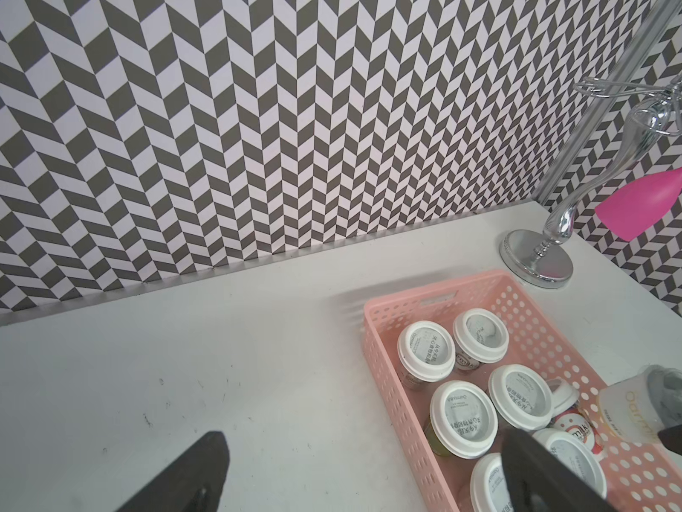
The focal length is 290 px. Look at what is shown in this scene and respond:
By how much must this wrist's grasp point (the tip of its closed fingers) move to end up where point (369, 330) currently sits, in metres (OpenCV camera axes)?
(0.034, 0.033, 0.264)

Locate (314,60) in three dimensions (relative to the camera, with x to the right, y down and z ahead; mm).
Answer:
(-31, -224, 369)

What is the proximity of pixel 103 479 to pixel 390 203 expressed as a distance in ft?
1.81

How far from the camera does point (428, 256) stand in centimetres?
57.5

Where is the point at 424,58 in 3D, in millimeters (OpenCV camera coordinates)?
(122, -266, 426)

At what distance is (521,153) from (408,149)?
0.33 metres

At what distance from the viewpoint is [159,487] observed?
6.9 cm

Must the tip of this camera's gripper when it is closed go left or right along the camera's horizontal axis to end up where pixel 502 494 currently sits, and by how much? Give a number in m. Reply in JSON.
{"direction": "right", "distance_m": 0.150}

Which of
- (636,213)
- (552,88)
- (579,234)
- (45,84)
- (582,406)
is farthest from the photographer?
(579,234)

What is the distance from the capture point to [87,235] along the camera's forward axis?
0.39 metres

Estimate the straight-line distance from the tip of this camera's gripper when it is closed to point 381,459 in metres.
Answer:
0.29

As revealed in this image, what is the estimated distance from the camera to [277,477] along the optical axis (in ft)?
0.99

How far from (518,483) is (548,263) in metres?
0.64

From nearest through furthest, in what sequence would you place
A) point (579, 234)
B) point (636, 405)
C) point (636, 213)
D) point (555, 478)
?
point (555, 478) < point (636, 405) < point (636, 213) < point (579, 234)

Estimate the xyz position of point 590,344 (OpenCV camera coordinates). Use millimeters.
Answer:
(434, 144, 475)

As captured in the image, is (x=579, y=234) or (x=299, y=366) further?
(x=579, y=234)

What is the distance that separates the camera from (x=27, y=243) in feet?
1.19

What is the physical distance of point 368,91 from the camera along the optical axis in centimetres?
42.1

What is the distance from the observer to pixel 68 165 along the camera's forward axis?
1.089ft

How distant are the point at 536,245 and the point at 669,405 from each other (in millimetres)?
412

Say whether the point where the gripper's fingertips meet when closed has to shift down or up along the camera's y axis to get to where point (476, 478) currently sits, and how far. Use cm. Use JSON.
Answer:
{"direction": "down", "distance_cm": 14.7}

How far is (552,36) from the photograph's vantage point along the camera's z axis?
1.622 ft

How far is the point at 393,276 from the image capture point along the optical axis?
52.4 cm

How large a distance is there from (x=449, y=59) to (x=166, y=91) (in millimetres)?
388

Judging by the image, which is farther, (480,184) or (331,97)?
(480,184)

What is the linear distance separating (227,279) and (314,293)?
14.4 centimetres

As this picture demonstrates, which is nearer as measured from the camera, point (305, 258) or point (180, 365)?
point (180, 365)
